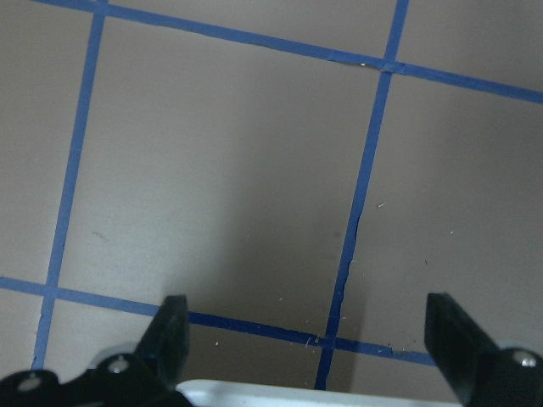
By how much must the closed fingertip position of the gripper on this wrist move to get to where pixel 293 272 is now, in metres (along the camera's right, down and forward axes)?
(0.001, 0.021, 0.174)

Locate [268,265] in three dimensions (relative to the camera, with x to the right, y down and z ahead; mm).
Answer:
(-8, 53, 333)

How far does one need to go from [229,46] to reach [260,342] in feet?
0.82

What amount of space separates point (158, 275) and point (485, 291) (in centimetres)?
27.7

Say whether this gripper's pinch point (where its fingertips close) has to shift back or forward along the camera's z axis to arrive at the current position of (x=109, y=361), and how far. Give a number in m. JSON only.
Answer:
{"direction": "back", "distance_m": 0.061}

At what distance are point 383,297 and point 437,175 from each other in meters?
0.11

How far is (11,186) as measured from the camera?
1.078 ft

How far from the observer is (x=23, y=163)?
328 mm

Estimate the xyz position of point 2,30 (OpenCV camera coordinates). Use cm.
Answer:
(-22.6, -14.1, 32.2)

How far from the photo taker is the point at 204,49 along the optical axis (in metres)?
0.33

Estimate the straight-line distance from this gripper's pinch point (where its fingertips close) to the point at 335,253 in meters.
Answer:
0.18

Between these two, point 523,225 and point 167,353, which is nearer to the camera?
point 167,353

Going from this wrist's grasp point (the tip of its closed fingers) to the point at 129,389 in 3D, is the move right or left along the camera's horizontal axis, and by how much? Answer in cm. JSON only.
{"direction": "left", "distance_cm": 4.4}

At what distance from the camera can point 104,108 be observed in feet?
1.07

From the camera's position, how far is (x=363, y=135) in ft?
1.08

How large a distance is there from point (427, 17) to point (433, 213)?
6.42 inches

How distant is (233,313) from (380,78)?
0.759 feet

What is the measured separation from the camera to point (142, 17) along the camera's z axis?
1.060 feet

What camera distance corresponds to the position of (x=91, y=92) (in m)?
0.33

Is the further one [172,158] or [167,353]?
[172,158]

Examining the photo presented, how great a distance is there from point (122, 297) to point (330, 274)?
0.17m

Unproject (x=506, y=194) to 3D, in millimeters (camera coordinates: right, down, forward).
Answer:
(193, -6, 334)

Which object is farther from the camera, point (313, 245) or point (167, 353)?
point (313, 245)

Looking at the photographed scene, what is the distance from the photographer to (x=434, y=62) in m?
0.33

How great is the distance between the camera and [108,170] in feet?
1.08
